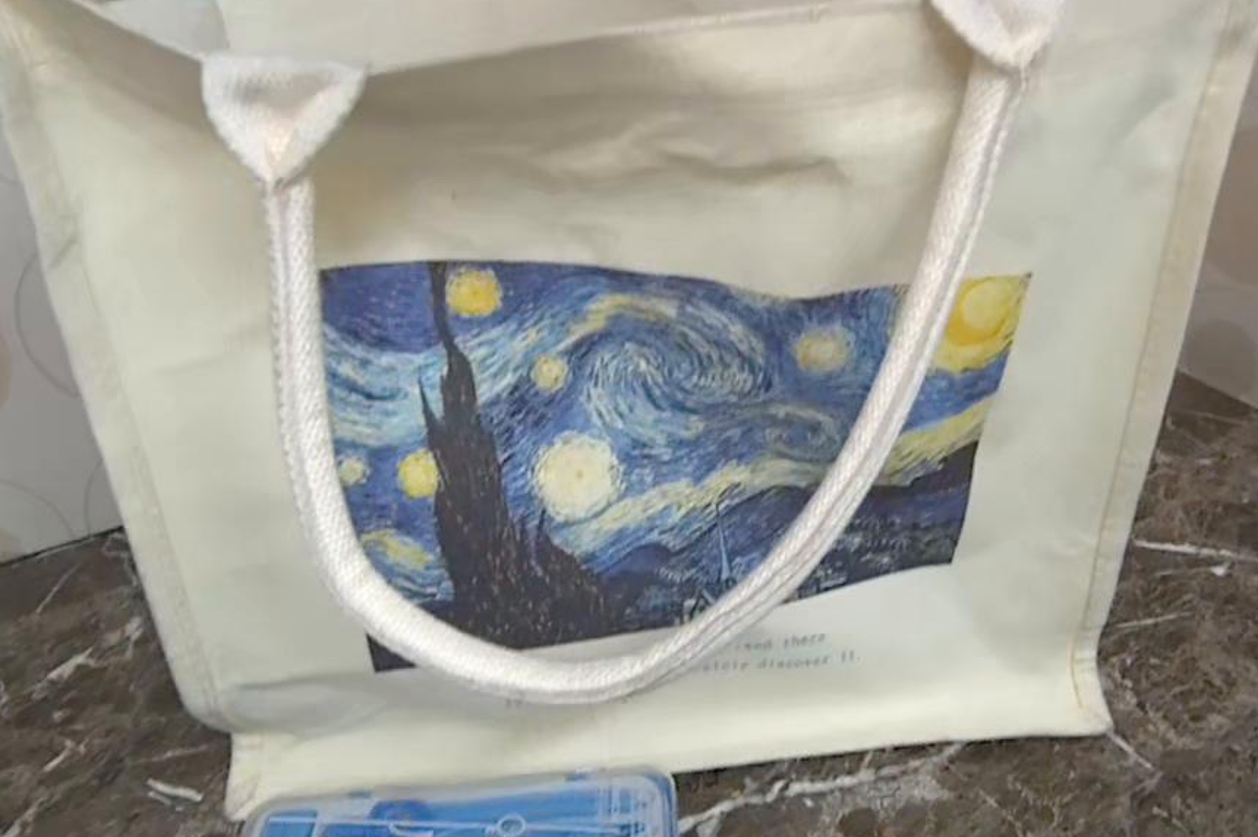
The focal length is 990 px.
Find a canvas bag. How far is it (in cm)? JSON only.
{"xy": [527, 177], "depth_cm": 27.6}
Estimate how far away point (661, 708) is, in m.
0.392
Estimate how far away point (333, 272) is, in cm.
29.5
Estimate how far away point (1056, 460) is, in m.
0.370
